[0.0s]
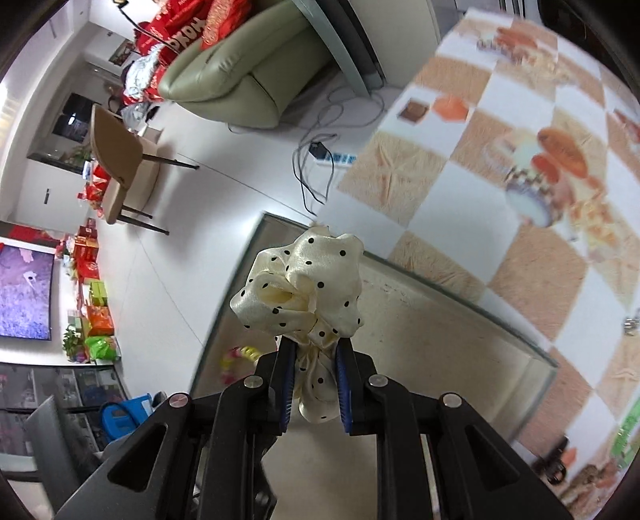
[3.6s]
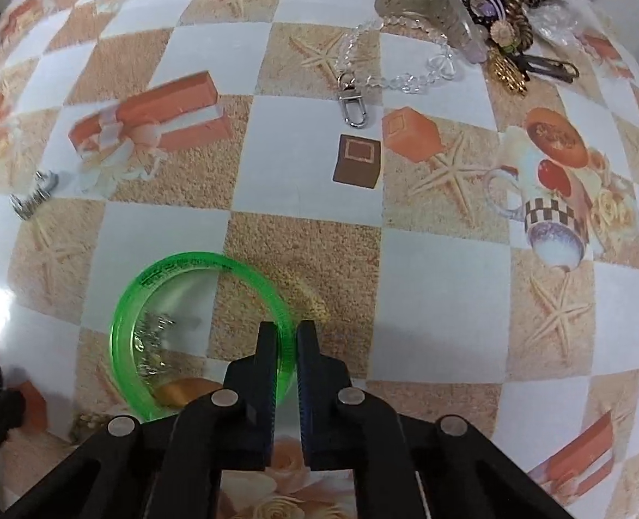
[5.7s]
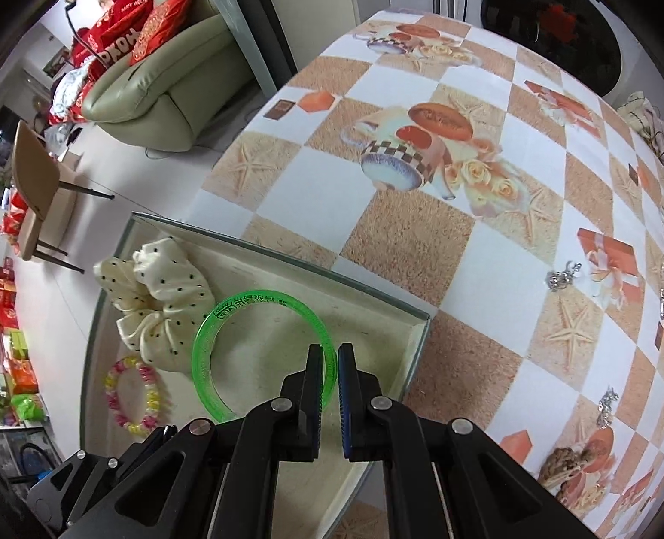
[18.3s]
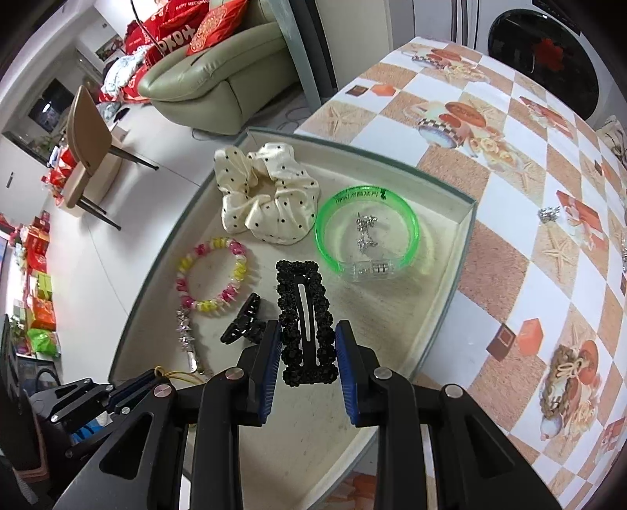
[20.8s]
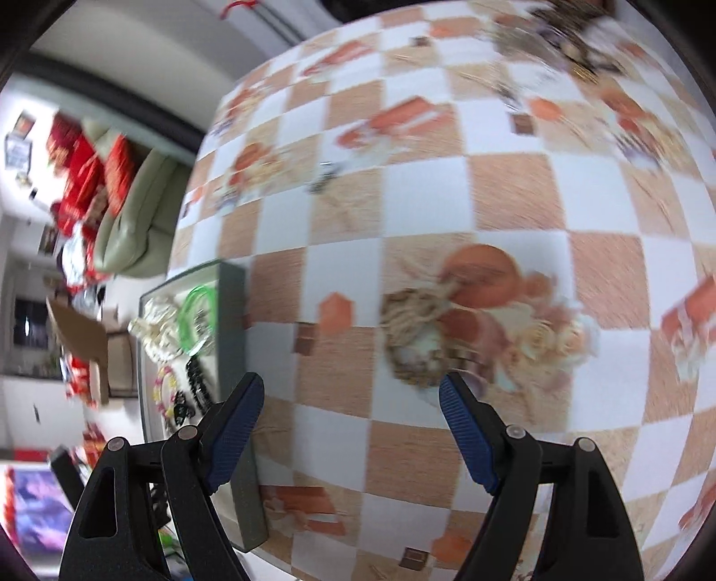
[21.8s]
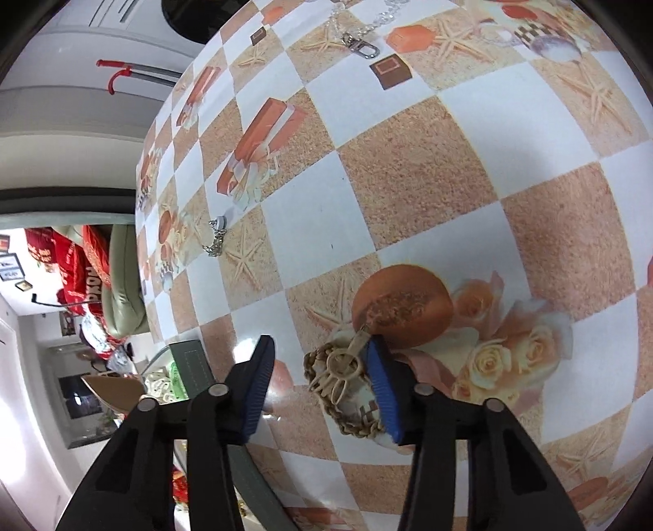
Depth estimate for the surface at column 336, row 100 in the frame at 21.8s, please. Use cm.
About 12.6 cm
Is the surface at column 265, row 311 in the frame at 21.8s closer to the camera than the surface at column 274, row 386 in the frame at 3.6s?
No
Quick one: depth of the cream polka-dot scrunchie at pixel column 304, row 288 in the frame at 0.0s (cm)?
About 9.9 cm
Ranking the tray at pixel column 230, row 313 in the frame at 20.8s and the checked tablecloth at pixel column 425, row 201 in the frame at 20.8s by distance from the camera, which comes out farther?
The tray
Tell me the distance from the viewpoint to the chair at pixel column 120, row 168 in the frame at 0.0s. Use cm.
About 88.5 cm
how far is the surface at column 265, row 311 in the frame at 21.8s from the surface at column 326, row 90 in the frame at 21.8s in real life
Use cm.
About 15.8 cm
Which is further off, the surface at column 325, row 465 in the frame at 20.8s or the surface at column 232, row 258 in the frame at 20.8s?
The surface at column 232, row 258 in the frame at 20.8s
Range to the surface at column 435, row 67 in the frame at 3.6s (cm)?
About 16.4 cm
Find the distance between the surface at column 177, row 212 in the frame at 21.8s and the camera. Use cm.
About 25.3 cm
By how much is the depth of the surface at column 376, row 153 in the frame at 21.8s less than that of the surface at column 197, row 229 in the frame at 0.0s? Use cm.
106.0 cm
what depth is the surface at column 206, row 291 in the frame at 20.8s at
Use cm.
About 26.9 cm
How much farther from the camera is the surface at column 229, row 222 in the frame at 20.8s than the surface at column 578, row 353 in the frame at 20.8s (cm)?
About 16.2 cm
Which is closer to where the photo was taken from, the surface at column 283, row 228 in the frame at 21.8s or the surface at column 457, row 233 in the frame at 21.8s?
The surface at column 457, row 233 in the frame at 21.8s
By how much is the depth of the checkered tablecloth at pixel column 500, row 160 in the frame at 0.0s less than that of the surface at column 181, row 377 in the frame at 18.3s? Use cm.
5.2 cm
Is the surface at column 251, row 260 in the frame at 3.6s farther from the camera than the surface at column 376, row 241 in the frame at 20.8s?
No
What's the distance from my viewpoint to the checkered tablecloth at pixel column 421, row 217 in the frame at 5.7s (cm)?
About 15.7 cm
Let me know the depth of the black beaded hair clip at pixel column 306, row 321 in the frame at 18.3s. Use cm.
About 12.4 cm
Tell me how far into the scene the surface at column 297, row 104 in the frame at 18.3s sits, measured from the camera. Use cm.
About 104.0 cm
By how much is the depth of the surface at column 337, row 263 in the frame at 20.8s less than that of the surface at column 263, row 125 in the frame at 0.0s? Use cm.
62.5 cm
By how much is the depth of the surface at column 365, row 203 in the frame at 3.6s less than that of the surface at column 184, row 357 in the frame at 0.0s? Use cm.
97.2 cm
